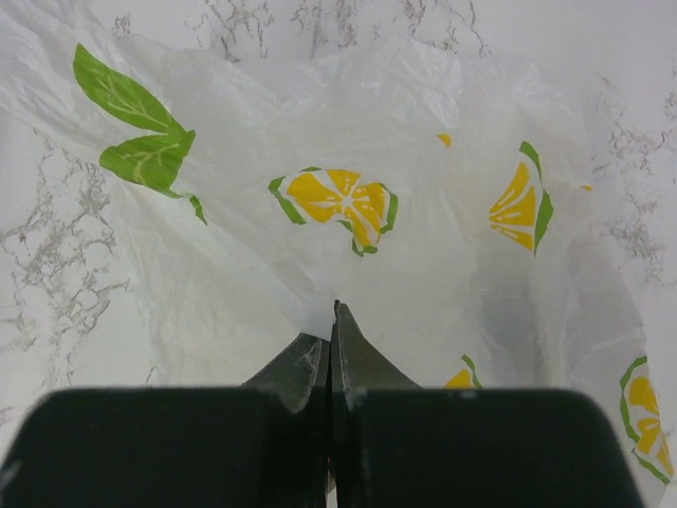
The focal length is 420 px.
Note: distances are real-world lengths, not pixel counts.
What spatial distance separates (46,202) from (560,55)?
0.411 m

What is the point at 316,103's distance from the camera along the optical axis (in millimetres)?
333

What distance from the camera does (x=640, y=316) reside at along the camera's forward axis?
0.986 ft

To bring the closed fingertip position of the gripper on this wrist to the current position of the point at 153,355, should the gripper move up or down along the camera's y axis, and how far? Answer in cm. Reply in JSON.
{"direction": "down", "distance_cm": 5.5}

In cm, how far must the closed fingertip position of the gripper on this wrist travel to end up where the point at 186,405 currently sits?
11.6

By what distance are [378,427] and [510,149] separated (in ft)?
1.091

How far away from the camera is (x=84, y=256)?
1.046 ft

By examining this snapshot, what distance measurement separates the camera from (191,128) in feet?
1.063

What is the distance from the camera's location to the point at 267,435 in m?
0.037

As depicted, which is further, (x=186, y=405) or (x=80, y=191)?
(x=80, y=191)

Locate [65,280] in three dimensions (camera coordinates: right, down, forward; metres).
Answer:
(-0.212, 0.020, 0.319)

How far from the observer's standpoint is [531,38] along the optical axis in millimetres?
309

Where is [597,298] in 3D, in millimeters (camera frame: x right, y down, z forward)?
(209, 35, 328)

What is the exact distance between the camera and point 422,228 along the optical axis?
324mm

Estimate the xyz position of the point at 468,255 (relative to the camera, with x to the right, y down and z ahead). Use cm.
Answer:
(10.5, 0.0, 32.9)

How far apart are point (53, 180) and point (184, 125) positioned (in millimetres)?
112

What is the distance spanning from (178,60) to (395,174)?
192 millimetres

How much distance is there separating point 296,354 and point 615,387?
320 millimetres

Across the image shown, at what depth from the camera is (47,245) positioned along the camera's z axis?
12.61 inches

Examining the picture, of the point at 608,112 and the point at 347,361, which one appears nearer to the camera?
the point at 347,361

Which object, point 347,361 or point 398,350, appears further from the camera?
point 398,350

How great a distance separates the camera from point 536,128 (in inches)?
12.43

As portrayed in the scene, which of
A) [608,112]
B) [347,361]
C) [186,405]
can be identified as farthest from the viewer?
[608,112]

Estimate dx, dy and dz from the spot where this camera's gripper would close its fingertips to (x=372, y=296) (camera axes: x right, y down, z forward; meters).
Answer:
(0.029, 0.011, 0.163)

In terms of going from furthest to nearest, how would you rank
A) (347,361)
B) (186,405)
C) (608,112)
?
(608,112) > (347,361) > (186,405)

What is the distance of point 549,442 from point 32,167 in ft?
1.301

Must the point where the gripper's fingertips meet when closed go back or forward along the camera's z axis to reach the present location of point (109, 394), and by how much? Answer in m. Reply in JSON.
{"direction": "back", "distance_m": 0.115}
